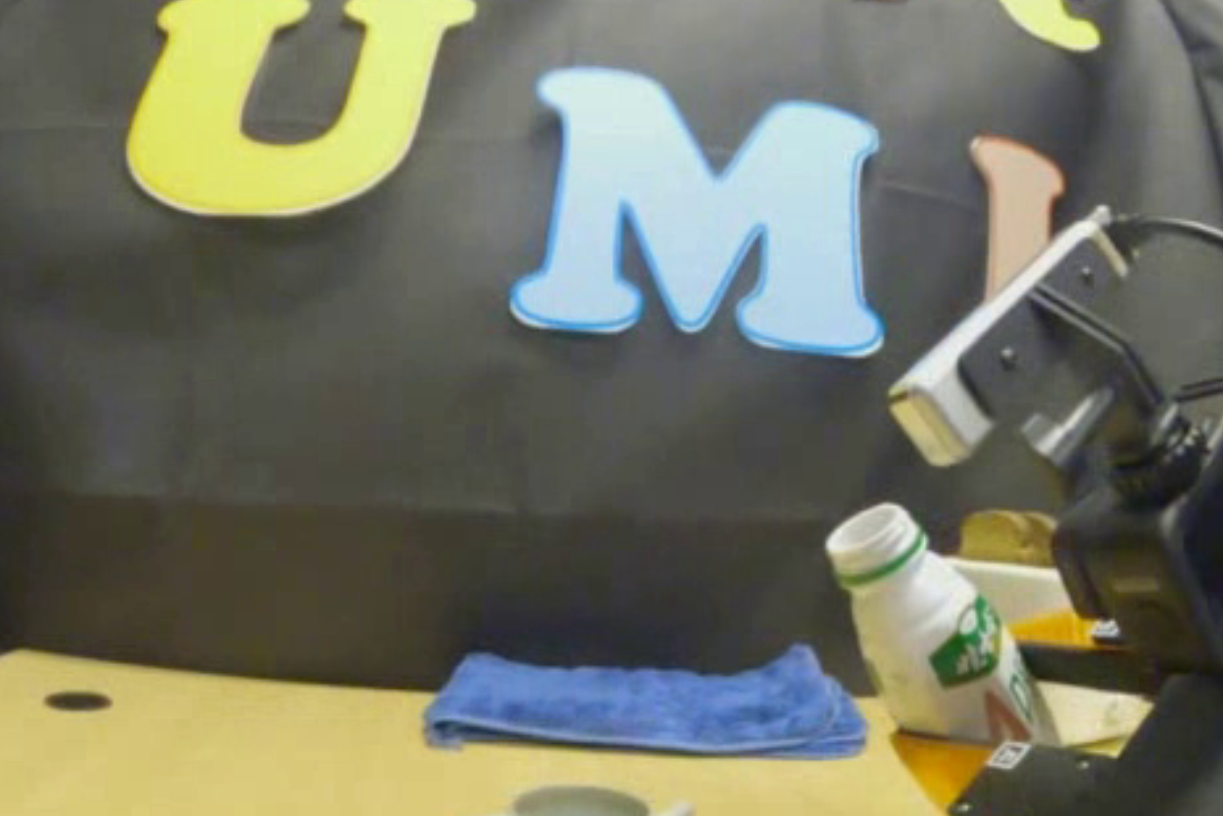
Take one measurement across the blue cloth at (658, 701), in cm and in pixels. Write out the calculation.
True size ≈ 35.5 cm
Opposite edges: (432, 701), (850, 701)
Apparent size = 850 − 432 = 418 px
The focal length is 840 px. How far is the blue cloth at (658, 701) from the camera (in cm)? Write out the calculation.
Distance = focal length × true size / apparent size = 840 × 35.5 / 418 = 71.3 cm
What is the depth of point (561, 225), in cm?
75.9
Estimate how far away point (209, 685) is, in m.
0.69
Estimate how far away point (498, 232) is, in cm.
74.6
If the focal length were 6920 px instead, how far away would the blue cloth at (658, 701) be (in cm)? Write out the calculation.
Distance = focal length × true size / apparent size = 6920 × 35.5 / 418 = 587.7 cm
